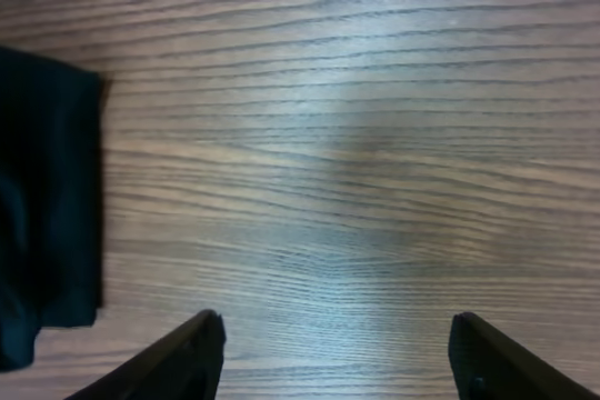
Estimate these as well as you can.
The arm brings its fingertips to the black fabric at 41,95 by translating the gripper 0.187 m to the left, 0.037 m up and 0.159 m forward.
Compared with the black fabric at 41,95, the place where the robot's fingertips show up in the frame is lower.
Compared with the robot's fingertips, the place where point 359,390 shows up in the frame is lower.
